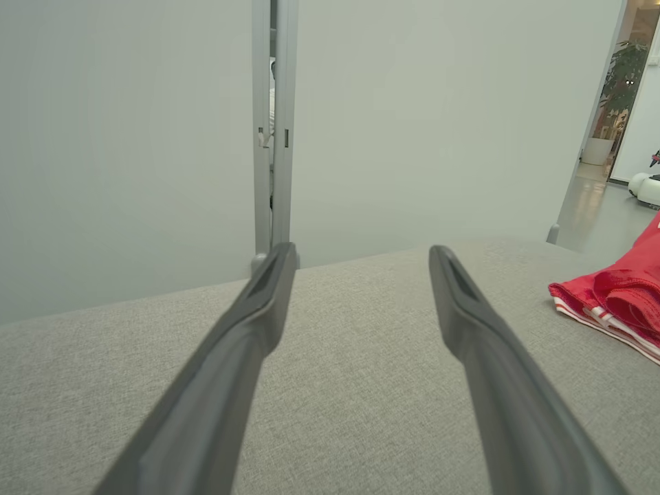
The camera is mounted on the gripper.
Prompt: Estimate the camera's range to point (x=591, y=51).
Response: ~89.7 cm

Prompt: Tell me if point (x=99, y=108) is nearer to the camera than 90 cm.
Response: Yes

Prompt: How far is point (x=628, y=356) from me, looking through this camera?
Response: ~29.0 cm

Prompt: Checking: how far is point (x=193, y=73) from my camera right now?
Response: ~55.6 cm

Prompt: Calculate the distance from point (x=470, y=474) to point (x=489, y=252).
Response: ~38.3 cm

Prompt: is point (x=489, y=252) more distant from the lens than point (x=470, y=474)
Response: Yes

